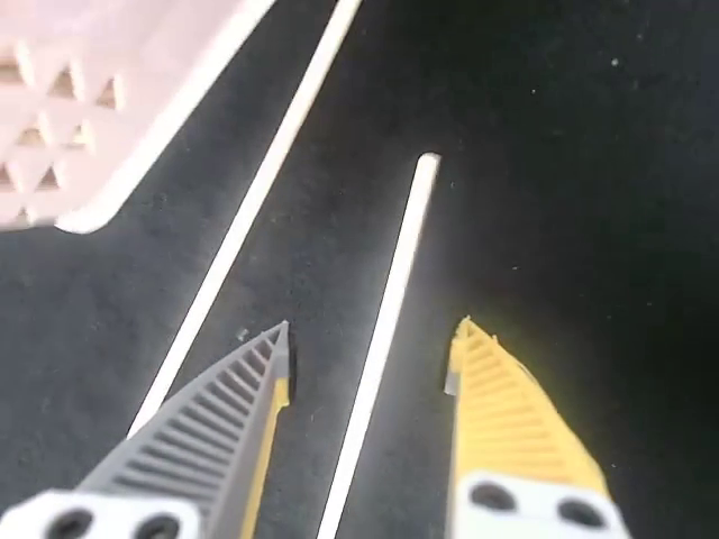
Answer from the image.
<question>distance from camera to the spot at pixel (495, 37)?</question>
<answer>0.156 meters</answer>
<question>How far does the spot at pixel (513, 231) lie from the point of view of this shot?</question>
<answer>0.158 meters</answer>
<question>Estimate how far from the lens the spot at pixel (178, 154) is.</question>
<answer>0.185 meters</answer>
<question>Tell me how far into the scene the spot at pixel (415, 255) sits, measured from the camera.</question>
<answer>0.167 meters</answer>
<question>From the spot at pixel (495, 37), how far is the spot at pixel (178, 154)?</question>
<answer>0.114 meters</answer>
